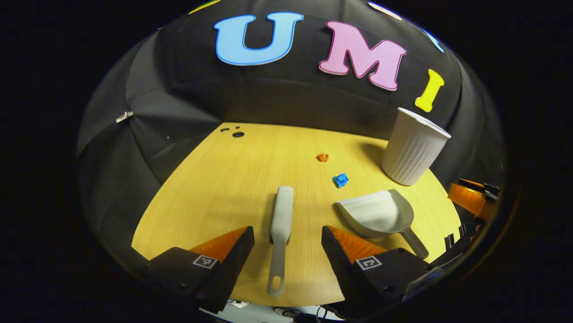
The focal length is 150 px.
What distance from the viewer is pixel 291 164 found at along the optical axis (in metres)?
0.46

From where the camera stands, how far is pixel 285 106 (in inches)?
23.82

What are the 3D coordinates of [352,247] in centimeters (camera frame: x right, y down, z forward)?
(5.6, 8.0, 9.1)

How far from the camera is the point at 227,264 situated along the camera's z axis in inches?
2.79

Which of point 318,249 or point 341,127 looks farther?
point 341,127

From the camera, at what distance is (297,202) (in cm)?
34.0

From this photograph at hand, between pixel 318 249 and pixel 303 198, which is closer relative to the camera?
pixel 318 249

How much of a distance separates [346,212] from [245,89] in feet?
2.10

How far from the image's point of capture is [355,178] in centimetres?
41.4

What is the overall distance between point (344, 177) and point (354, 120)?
370mm

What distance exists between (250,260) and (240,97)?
688mm

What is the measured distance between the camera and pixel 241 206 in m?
0.32

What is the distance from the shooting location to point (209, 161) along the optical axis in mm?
452

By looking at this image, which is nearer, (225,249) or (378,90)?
(225,249)

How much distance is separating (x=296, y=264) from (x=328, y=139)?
1.849 ft

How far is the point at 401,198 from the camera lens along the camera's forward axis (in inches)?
11.26

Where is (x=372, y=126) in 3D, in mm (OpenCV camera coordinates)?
(417, -202, 580)
